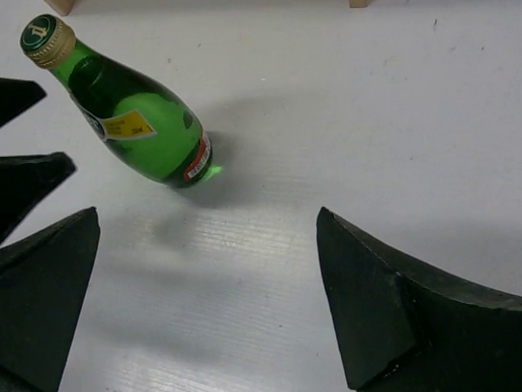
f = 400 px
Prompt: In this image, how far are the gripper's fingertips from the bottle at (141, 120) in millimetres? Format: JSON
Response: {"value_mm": 141}

